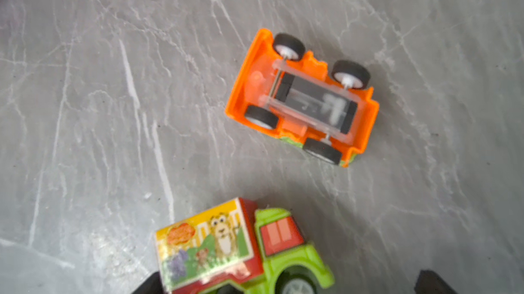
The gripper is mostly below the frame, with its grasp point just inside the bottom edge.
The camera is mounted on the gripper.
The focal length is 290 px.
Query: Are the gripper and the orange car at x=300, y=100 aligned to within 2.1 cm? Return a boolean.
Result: False
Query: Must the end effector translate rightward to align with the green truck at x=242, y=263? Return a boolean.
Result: False
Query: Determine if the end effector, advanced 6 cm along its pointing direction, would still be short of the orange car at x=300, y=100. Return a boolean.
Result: False
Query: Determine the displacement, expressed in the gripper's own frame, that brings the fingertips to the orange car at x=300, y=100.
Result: 0.4 cm right; 5.1 cm up; 2.5 cm forward
